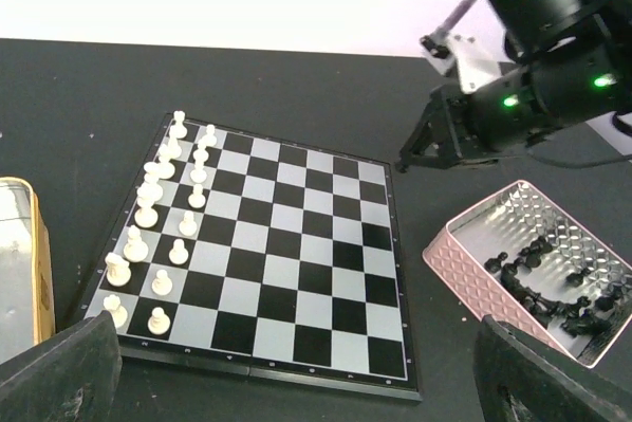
In order to align with the pawn near (159, 323), should the arm translate left or right?
=> left
How far must the end effector move forward until its tips are level with the board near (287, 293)?
=> 0.217 m
How far left/right must the TCP travel to sit in line with the board?
=> 0.011 m to the left
how far forward along the approach axis is the pawn near (159, 323) relative to the finger tips
=> 0.165 m
